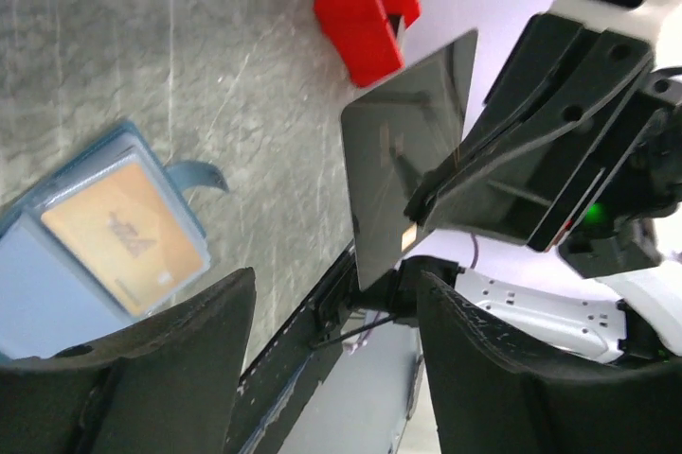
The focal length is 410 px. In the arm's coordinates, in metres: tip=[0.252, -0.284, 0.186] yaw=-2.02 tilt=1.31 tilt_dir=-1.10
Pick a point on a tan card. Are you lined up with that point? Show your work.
Tan card: pixel (116, 226)
Where the gripper would land if it went straight down: (63, 258)
Offset right in the image ≈ 0.024 m
Offset up in the image ≈ 0.017 m
Image right, in the arm's axes = (cos(yaw), sin(yaw)) = (cos(-2.02), sin(-2.02)) = (-0.434, -0.901)
Image up, in the arm's axes = (-sin(yaw), cos(yaw)) = (0.901, -0.434)
Move = offset right * image right + offset up * image up = 0.024 * (-0.434, -0.901) + 0.017 * (0.901, -0.434) = (0.005, -0.029) m
Target = tip + move = (0.252, -0.284) + (0.005, -0.029) = (0.257, -0.313) m
Length of the move = sqrt(0.005^2 + (-0.029)^2) = 0.029 m
Lined up (within 0.02 m)? 0.029 >= 0.02, so no
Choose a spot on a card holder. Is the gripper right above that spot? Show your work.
Card holder: pixel (91, 251)
Where the gripper would land if it went straight down: (63, 258)
Offset right in the image ≈ 0.014 m
Offset up in the image ≈ 0.003 m
Image right, in the arm's axes = (cos(yaw), sin(yaw)) = (cos(-2.02), sin(-2.02)) = (-0.434, -0.901)
Image up, in the arm's axes = (-sin(yaw), cos(yaw)) = (0.901, -0.434)
Move = offset right * image right + offset up * image up = 0.014 * (-0.434, -0.901) + 0.003 * (0.901, -0.434) = (-0.003, -0.014) m
Target = tip + move = (0.252, -0.284) + (-0.003, -0.014) = (0.249, -0.298) m
Length of the move = sqrt((-0.003)^2 + (-0.014)^2) = 0.014 m
Lined up (within 0.02 m)? 0.014 < 0.02, so yes
